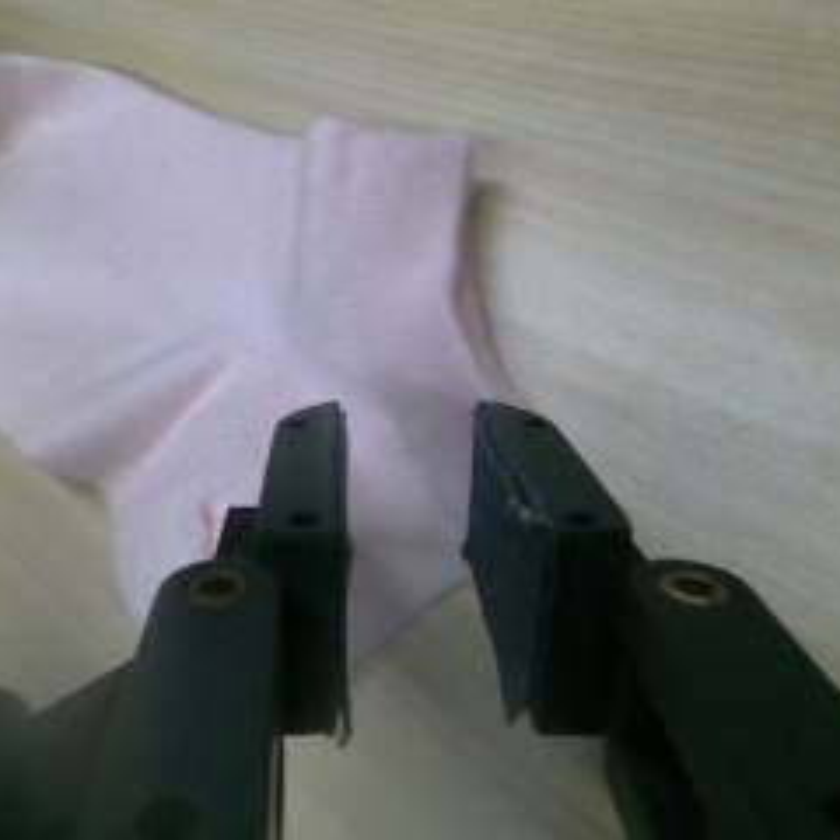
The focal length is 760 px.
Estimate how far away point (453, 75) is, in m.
0.14
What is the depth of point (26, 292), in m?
0.17
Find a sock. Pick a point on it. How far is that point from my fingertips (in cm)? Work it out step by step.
Where the fingertips would meet: at (401, 462), depth ≈ 11.2 cm
Sock: at (166, 295), depth ≈ 14.8 cm
Ahead = object depth - fingertip depth = 14.8 - 11.2 = 3.6 cm
Right of the fingertips ≈ -4.3 cm
Down from the fingertips ≈ -3.0 cm
Distance = √(ahead² + right² + down²) = √(3.6² + (-4.3)² + (-3.0)²) = 6.4 cm
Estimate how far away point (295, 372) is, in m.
0.11
